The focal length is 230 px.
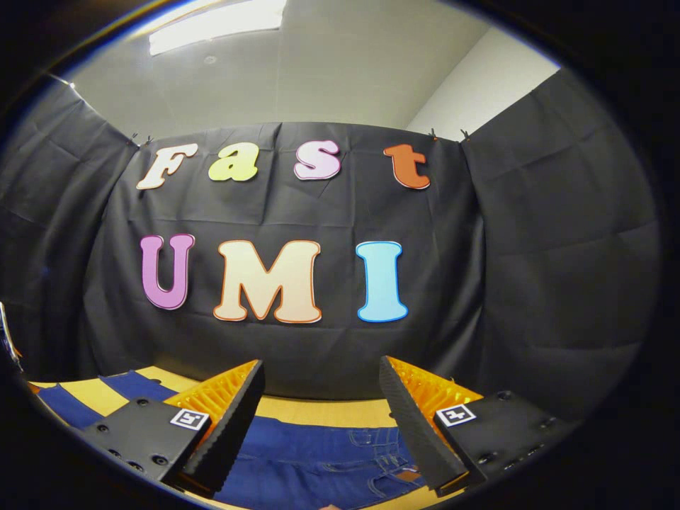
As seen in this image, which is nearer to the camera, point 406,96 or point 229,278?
point 229,278

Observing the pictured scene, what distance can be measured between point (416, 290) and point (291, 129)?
92.7 cm

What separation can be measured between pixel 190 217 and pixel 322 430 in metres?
0.907

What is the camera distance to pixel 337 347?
70.6cm

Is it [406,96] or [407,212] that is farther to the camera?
[406,96]

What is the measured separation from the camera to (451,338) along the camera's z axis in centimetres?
79.3

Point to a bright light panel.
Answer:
(216, 24)

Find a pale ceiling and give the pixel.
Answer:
(323, 78)

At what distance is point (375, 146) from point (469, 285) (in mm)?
792

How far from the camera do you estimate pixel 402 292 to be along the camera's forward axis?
0.778 metres

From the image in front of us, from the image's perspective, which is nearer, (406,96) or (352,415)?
(352,415)

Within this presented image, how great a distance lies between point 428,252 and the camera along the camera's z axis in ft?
2.703

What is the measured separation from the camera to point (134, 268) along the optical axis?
62.8cm

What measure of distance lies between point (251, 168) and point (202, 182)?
0.214m

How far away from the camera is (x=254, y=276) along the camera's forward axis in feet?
2.320

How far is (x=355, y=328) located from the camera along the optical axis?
72.8 cm

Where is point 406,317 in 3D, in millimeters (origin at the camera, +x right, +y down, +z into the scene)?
(240, 252, 761)

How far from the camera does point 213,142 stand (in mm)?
792

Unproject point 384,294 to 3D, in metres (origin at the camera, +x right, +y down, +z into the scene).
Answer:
(0.158, 0.154, 0.765)
